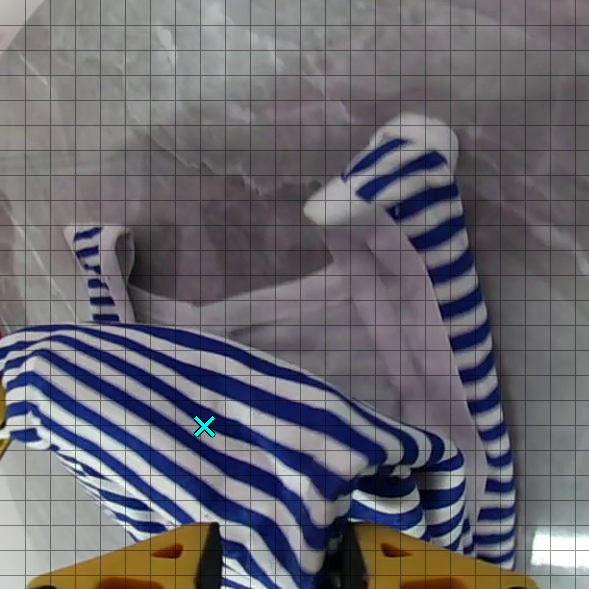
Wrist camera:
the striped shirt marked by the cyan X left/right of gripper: left
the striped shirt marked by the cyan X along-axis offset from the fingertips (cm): 2.7
